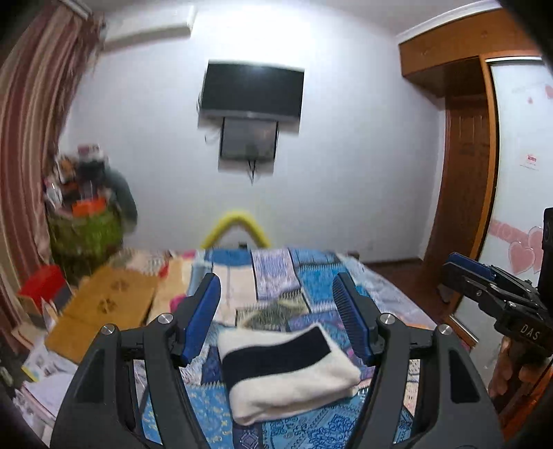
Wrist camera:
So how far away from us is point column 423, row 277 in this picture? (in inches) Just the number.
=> 73.9
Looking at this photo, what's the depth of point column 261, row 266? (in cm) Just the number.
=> 86.4
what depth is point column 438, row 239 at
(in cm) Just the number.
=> 190.6
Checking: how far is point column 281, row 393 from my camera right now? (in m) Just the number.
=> 0.245
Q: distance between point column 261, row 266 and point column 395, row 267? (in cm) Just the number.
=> 189.5
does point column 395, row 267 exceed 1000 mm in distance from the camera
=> Yes.
